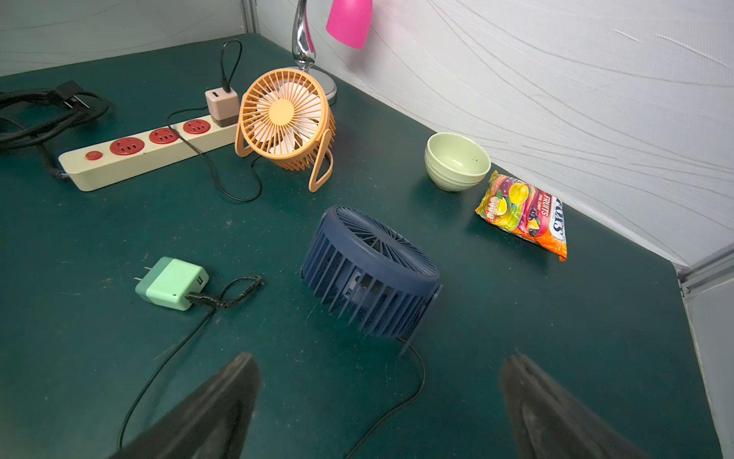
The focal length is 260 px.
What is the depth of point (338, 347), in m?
0.284
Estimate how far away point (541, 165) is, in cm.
54.5
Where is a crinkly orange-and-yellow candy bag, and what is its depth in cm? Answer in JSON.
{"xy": [524, 216], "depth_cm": 42.6}
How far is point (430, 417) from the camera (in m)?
0.261
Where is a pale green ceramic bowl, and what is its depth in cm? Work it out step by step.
Pixel: (457, 161)
Edges: (424, 155), (488, 172)
Apparent size = sqrt((488 - 424)^2 + (172 - 155)^2) = 66 px
True size: about 12.3 cm
Depth = focal length * true size / apparent size = 260 * 12.3 / 66 = 48.5 cm
